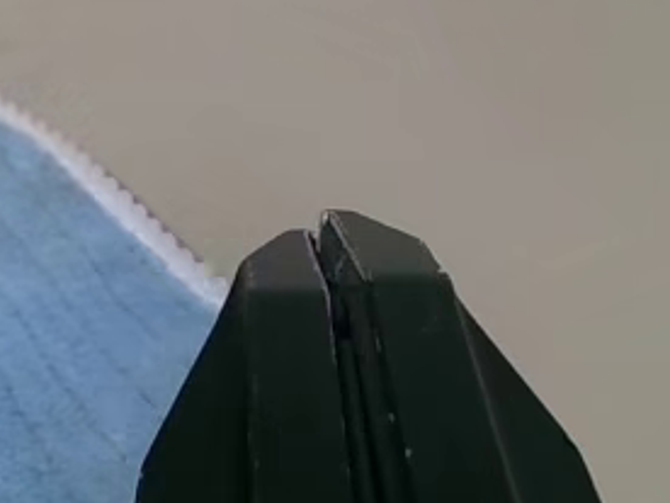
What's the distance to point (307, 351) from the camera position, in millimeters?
70 mm

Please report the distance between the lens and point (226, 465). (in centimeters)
6.4 cm

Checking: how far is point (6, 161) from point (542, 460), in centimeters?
23.4 cm

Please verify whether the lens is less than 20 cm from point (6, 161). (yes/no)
no

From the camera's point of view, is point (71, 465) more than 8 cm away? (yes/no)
yes

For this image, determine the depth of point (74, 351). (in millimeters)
216 mm

